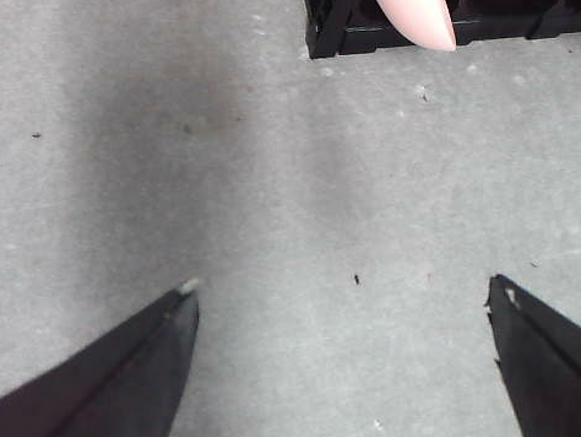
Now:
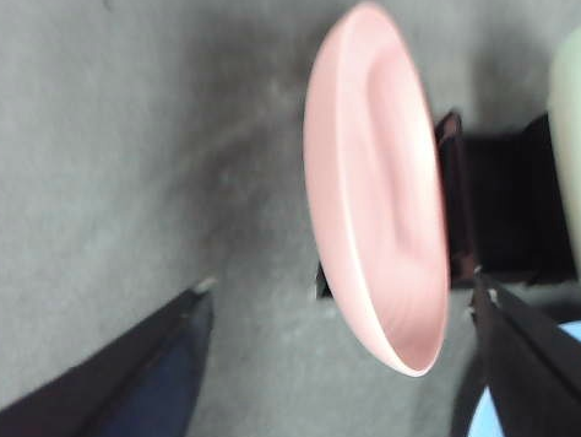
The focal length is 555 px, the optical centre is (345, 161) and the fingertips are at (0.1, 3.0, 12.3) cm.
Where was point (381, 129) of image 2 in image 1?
out of view
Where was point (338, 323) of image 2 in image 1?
[337, 82]
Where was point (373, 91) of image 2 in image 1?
out of view
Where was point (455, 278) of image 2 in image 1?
[456, 10]
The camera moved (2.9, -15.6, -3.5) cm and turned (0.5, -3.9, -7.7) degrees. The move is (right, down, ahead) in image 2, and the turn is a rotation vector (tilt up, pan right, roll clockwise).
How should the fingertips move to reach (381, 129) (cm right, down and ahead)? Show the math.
In image 1: out of view, so can't triangulate
Estimated depth ≈ 38.0 cm
Right of the camera = (x - centre x) * depth / focal length = (381 - 345) * 38.0 / 555 = 2.5 cm
Down from the camera = (y - centre y) * depth / focal length = (129 - 161) * 38.0 / 555 = -2.2 cm
From the fingertips = (right, down, depth) - fingertips = (2.5, -2.2, 38.0) - (0.1, 3.0, 12.3) = (2.4, -5.2, 25.7) cm
Between the fingers? no
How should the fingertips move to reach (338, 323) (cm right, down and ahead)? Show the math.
In image 1: (337, 82)
Lens distortion: small
With the camera's turn undone = (337, 82) rotated by (-0.5, 3.9, 7.7) degrees = (385, 89)
Parallax in y = 89 - 323 = -234 px
Pixels from centre = 89 - 161 = -72 px
Depth = (focal length * move down - pixels from centre * move ahead) / parallax = (555 * (-15.6) - (-72) * (-3.5)) / (-234) = (-8658 - 252) / (-234) = -8910 / (-234) = 38.1 cm
Right of the camera = (x - centre x) * depth / focal length = (338 - 345) * 38.1 / 555 = -0.5 cm
Down from the camera = (y - centre y) * depth / focal length = (323 - 161) * 38.1 / 555 = 11.1 cm
From the fingertips = (right, down, depth) - fingertips = (-0.5, 11.1, 38.1) - (0.1, 3.0, 12.3) = (-0.6, 8.1, 25.8) cm
Between the fingers? no
